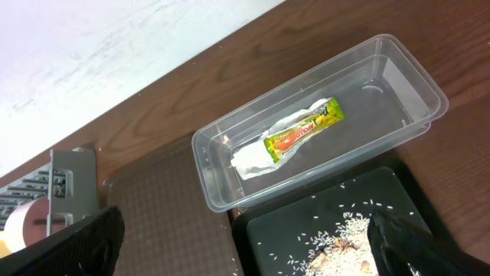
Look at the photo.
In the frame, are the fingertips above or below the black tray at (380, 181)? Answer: Below.
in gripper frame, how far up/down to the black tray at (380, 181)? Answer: Down: 5.5 inches.
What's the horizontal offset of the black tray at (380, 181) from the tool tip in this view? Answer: Right: 7.9 inches.
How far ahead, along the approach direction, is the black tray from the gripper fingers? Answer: 9.2 inches.
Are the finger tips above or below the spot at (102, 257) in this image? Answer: Above.
